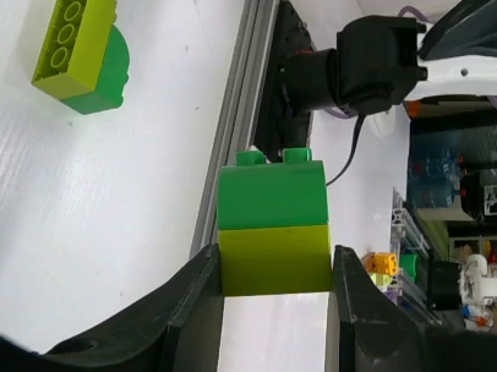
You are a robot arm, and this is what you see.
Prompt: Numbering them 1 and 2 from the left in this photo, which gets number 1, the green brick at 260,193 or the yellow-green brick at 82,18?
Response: the yellow-green brick

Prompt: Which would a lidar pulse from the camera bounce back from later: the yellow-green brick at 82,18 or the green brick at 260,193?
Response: the yellow-green brick

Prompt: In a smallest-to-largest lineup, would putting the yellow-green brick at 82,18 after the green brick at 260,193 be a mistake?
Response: no

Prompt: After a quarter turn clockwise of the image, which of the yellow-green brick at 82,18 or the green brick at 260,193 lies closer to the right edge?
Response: the yellow-green brick

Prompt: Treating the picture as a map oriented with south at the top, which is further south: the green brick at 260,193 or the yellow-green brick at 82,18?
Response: the yellow-green brick

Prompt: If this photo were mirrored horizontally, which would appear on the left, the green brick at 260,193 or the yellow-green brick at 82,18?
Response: the green brick

